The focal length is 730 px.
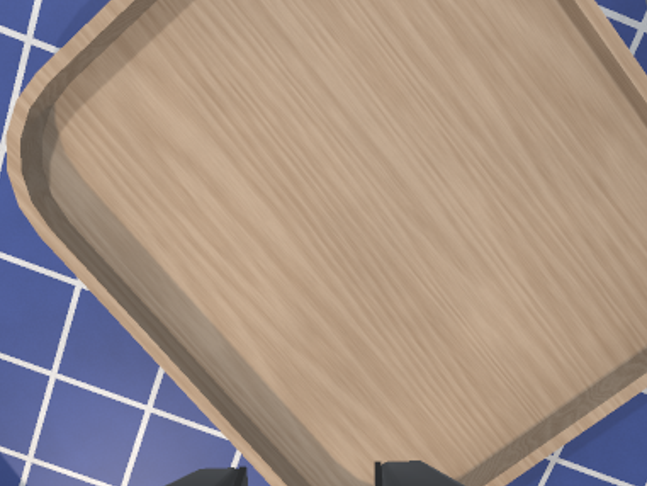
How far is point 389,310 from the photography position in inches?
10.06

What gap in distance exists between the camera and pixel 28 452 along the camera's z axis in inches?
11.10

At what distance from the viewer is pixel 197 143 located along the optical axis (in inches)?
9.89

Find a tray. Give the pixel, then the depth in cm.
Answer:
(377, 179), 24.8 cm

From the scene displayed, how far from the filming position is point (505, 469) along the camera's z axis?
0.811 ft

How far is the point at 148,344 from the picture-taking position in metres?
0.250

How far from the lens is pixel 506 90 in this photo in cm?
23.9

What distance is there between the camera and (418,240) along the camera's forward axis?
0.820 ft
